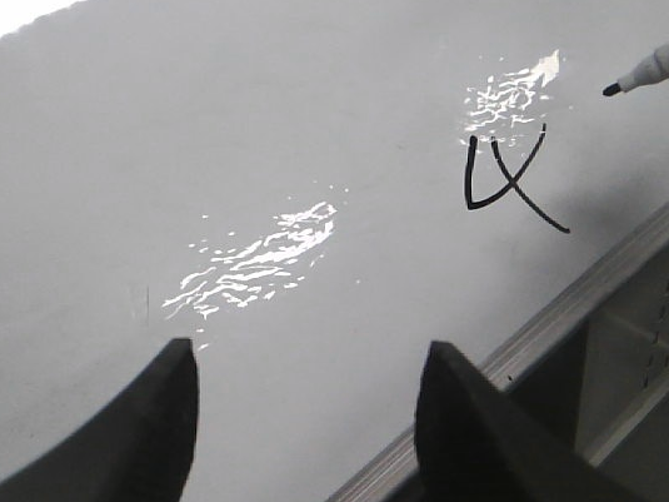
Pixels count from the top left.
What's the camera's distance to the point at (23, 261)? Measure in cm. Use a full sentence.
The estimated depth of the point at (23, 261) from the camera is 26.2 cm.
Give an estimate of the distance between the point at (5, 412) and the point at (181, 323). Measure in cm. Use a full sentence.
The point at (5, 412) and the point at (181, 323) are 7.9 cm apart.
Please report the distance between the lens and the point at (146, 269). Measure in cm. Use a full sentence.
From the lens, the point at (146, 269) is about 28.0 cm away.
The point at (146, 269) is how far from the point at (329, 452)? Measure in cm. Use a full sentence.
The segment joining the point at (329, 452) and the point at (146, 269) has a length of 12.5 cm.
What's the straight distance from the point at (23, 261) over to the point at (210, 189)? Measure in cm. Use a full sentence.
From the point at (23, 261) to the point at (210, 189) it is 8.7 cm.
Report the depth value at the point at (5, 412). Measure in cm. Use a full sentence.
Seen from the camera, the point at (5, 412) lies at a depth of 25.8 cm.
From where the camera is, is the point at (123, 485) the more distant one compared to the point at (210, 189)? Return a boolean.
false
